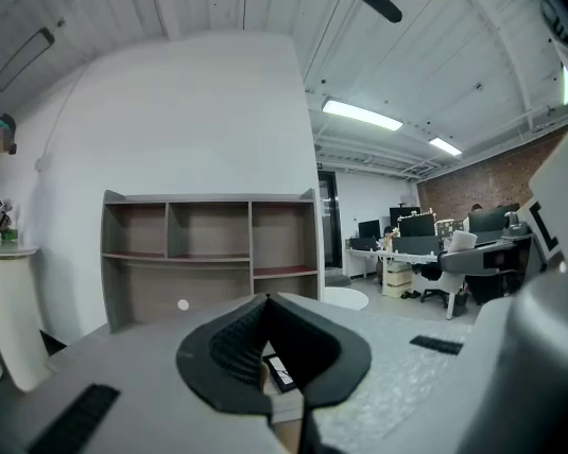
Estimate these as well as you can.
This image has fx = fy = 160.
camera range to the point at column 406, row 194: 449 cm.
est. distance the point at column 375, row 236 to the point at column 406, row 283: 104 cm.
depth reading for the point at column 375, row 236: 300 cm.
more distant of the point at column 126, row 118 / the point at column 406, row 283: The point at column 406, row 283.
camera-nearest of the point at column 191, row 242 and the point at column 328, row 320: The point at column 328, row 320.
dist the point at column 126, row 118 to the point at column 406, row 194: 622 cm.
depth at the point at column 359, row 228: 346 cm.
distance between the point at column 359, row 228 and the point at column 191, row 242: 351 cm.
